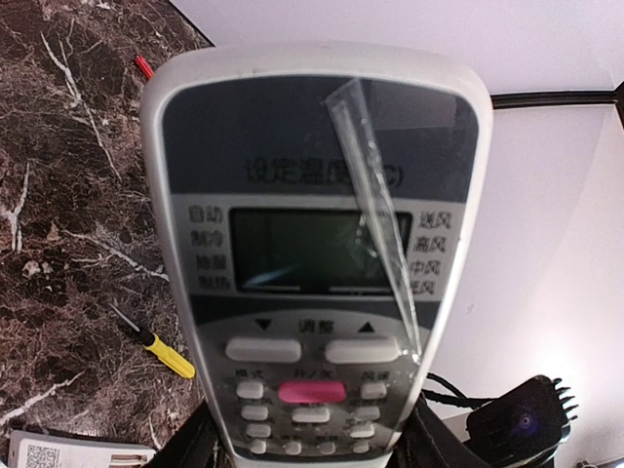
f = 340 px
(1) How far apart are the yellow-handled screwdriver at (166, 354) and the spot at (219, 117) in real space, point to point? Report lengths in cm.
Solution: 33.2 cm
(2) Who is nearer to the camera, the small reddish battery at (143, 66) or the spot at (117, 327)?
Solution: the spot at (117, 327)
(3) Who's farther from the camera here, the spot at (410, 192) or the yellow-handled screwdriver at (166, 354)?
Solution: the yellow-handled screwdriver at (166, 354)
